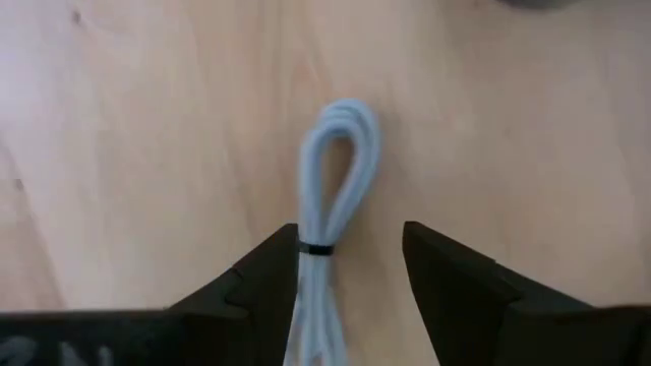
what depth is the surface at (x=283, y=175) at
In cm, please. The distance from the camera to the surface at (x=283, y=175) is 12.6 centimeters.
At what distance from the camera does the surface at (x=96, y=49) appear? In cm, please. The picture puts the surface at (x=96, y=49) at a depth of 13.0 centimeters.
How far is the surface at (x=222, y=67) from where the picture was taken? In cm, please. The distance from the camera to the surface at (x=222, y=67) is 12.5 centimeters.
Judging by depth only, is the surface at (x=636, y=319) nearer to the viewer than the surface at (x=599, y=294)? Yes.
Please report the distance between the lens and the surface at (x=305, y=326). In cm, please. The camera sees the surface at (x=305, y=326) at a depth of 12.4 centimeters.
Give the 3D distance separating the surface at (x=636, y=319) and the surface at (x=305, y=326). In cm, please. Going straight from the surface at (x=636, y=319) to the surface at (x=305, y=326) covers 10.5 centimeters.
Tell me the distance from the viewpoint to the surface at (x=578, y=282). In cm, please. The distance between the lens and the surface at (x=578, y=282) is 11.9 centimeters.
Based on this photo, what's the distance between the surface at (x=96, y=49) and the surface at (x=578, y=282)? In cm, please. The vector from the surface at (x=96, y=49) to the surface at (x=578, y=282) has a length of 20.4 centimeters.
